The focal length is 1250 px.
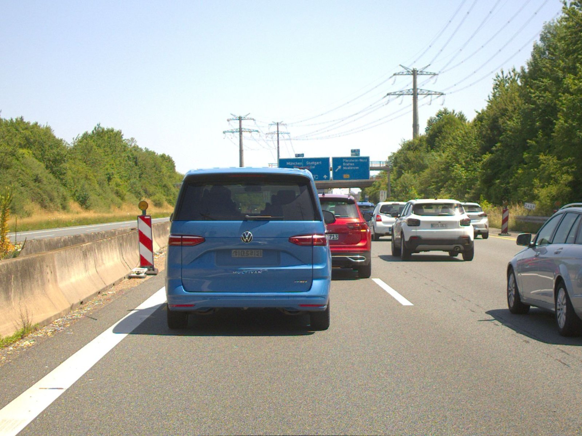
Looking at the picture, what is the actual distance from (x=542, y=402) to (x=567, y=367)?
6.85ft

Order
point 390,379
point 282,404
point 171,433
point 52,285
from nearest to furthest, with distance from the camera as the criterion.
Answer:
point 171,433 → point 282,404 → point 390,379 → point 52,285

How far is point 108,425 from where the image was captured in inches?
328

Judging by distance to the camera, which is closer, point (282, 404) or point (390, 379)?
point (282, 404)

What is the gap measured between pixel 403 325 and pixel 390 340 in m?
1.86

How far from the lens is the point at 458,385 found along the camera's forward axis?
1023 centimetres

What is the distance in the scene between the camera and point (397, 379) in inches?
416

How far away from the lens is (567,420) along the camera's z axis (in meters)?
8.51

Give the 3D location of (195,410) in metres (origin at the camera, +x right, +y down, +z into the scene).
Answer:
(-0.68, 1.37, 8.93)

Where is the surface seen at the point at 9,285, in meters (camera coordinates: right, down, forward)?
(-2.99, 0.71, 13.22)

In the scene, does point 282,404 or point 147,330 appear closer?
point 282,404

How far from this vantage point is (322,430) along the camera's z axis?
828cm

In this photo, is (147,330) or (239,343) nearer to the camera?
(239,343)

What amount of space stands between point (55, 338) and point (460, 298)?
7592mm

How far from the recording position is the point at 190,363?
1149 cm

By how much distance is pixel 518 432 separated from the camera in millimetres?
8129

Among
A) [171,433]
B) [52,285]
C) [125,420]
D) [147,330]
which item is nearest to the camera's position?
[171,433]

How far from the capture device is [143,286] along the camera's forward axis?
21.4 metres

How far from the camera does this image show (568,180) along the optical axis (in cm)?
6944

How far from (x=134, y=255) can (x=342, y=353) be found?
44.8ft

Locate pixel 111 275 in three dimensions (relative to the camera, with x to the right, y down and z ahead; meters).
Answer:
(-2.99, 0.95, 20.69)

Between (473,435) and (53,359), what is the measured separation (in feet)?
16.0

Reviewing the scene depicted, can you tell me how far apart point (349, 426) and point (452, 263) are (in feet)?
69.2
